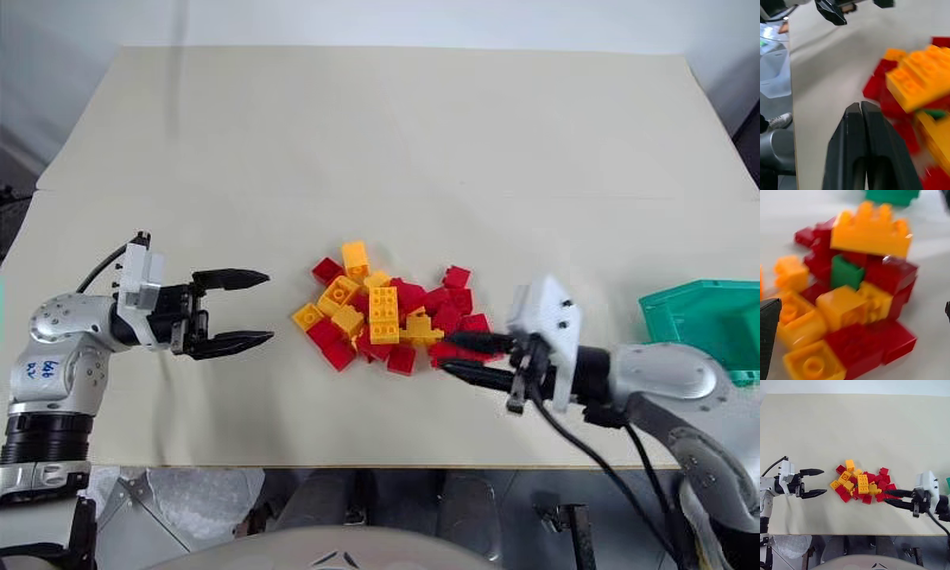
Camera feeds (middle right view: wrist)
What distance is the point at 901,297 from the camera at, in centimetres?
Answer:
21.3cm
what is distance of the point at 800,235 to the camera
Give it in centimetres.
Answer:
31.3cm
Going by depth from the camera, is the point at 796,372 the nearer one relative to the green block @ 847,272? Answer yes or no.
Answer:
yes
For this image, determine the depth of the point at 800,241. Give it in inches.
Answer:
12.7in
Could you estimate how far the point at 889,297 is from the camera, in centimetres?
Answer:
20.0cm
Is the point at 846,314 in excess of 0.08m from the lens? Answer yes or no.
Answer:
yes
